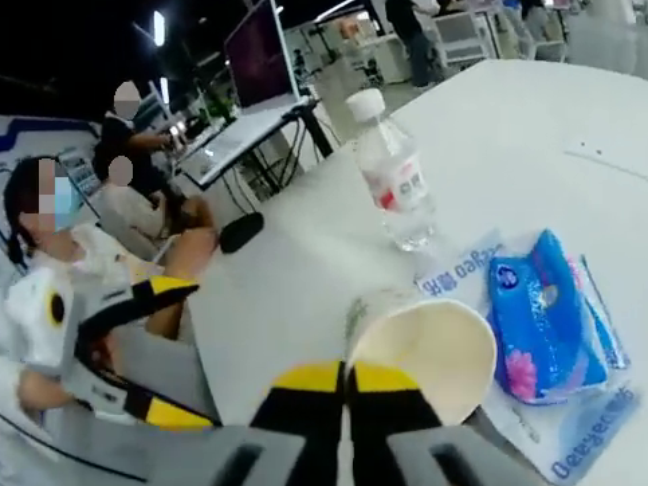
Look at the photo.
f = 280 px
the bottle real width (cm) = 5
the bottle observed depth (cm) = 24
greater camera distance (the white paper cup, the blue tissue packet at pixel x=544, y=320) = blue tissue packet
